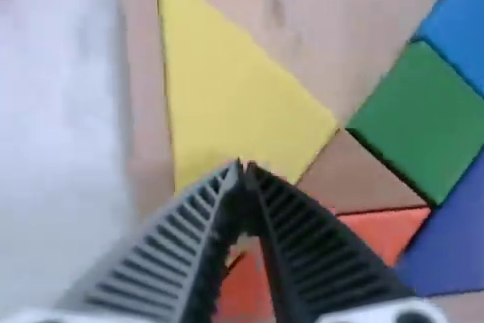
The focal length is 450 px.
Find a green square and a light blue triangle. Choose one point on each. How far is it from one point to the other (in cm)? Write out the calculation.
Green square: pixel (424, 121), depth ≈ 13.9 cm
Light blue triangle: pixel (455, 27), depth ≈ 14.3 cm
Difference in the image plane ≈ 3.1 cm
Depth difference = 14.3 - 13.9 = 0.4 cm
Total distance = √(difference in the image plane² + depth difference²) = √(3.1² + 0.4²) = 3.1 cm
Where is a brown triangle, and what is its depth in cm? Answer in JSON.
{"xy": [345, 178], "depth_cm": 13.5}
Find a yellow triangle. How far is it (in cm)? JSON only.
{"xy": [235, 105], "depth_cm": 13.3}
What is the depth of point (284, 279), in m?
0.088
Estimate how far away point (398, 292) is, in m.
0.082
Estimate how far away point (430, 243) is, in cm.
13.7
